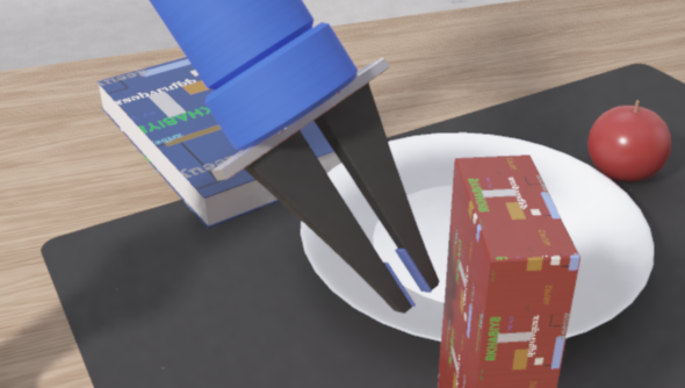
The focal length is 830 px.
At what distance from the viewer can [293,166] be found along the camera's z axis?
394mm

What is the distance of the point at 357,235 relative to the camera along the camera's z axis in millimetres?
406

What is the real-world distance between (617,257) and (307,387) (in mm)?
249

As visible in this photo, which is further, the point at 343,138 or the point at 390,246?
the point at 390,246

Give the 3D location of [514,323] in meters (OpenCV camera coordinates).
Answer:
(0.078, 0.059, 0.381)

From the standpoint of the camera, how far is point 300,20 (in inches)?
14.84

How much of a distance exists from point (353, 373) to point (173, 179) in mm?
260

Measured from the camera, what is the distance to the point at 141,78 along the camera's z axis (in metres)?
0.82

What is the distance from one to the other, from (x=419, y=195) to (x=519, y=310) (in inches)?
12.83

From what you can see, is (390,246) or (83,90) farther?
(83,90)

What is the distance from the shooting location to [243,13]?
1.194 feet

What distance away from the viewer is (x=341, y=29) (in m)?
0.99

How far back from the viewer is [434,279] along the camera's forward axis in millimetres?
422

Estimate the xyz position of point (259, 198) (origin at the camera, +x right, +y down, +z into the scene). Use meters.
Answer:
(-0.069, 0.003, 0.689)

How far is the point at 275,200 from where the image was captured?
700 mm

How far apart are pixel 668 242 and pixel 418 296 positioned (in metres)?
0.21
